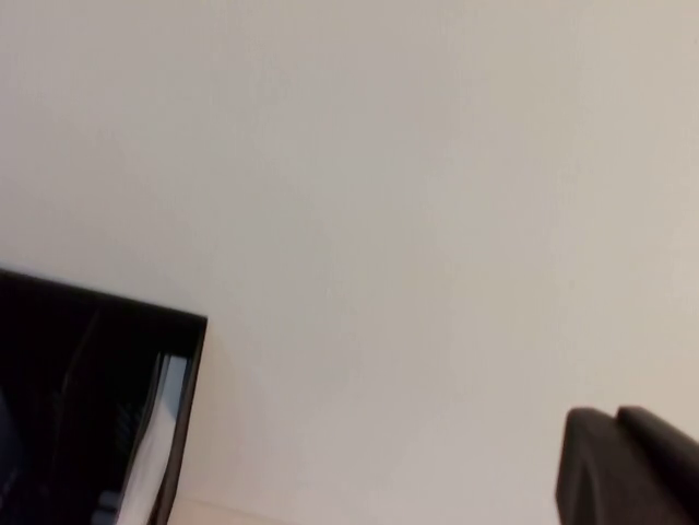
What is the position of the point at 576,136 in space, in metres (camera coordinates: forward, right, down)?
(0.471, 0.161, -0.099)

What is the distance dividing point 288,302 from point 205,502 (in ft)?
0.92

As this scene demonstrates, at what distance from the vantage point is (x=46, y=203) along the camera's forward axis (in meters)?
0.51

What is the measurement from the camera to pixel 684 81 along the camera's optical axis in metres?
0.45

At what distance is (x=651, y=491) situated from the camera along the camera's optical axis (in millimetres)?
88

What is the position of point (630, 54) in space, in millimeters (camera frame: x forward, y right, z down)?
(440, 186, -146)

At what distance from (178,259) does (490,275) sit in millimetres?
253

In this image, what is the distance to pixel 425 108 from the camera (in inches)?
18.27

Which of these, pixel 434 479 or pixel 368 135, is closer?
pixel 368 135

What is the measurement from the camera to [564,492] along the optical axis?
0.380 feet

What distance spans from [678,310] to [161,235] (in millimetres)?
425

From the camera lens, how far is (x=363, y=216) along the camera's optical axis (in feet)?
1.67

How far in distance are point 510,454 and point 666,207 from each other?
0.28 m

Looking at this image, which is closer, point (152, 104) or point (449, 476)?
point (152, 104)

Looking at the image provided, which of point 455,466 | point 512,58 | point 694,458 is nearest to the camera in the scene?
point 694,458

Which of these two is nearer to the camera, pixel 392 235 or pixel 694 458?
pixel 694 458

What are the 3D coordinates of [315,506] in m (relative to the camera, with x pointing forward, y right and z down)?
(0.702, -0.034, 0.242)

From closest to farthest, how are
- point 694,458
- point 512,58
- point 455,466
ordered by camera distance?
point 694,458 → point 512,58 → point 455,466

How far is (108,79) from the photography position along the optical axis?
46.6cm

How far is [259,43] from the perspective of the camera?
1.470 feet

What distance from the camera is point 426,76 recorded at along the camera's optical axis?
17.80 inches

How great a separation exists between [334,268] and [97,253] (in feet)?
0.62

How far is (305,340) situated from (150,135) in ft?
0.70
